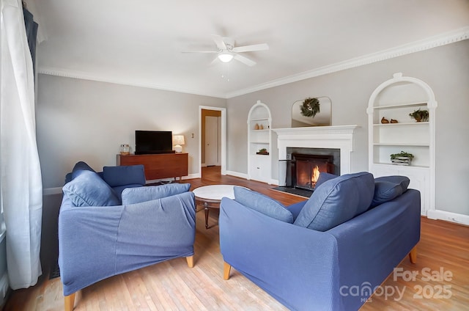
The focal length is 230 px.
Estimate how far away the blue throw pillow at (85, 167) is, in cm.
309.4
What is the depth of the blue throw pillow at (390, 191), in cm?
173.9
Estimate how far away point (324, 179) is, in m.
2.86
